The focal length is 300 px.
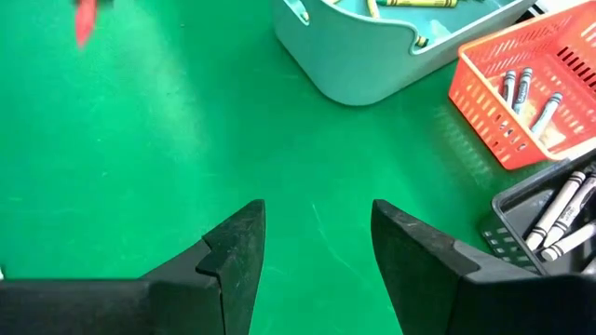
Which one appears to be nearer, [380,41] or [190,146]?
[380,41]

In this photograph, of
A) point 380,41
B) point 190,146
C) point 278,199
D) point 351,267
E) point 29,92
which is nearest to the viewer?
point 380,41

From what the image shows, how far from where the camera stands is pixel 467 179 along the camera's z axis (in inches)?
10.26

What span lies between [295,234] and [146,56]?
0.806ft

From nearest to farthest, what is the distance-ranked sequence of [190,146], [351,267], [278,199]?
1. [351,267]
2. [278,199]
3. [190,146]

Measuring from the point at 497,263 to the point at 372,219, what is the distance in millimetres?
46

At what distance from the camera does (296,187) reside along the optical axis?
0.26 meters

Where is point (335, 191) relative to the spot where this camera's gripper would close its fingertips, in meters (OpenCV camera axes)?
(0.023, 0.004, 0.149)

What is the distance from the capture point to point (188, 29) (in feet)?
1.10

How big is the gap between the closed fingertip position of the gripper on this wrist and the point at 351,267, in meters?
0.14

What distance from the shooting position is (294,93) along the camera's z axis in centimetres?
29.8

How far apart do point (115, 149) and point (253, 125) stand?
129 millimetres

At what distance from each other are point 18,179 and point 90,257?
0.11 meters

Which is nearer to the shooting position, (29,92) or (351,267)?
(351,267)

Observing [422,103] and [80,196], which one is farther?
[422,103]

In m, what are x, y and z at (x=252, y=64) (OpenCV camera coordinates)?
(-0.045, -0.103, 0.313)

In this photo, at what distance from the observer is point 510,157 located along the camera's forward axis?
0.25m

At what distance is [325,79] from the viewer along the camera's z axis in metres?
0.27

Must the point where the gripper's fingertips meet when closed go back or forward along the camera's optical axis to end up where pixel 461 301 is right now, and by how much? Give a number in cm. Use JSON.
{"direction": "back", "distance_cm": 4.9}

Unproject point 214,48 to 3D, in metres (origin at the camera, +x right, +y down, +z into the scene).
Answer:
(-0.087, -0.124, 0.323)

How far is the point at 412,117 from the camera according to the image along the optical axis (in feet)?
0.94

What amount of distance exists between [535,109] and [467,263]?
300mm

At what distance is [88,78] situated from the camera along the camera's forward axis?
310 mm

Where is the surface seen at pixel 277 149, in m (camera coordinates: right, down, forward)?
(-0.017, -0.014, 0.274)

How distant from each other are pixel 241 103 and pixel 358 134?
115 millimetres

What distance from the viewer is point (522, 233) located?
9.40 inches

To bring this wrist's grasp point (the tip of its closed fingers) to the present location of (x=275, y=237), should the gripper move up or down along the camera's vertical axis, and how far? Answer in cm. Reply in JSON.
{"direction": "down", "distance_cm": 4.0}
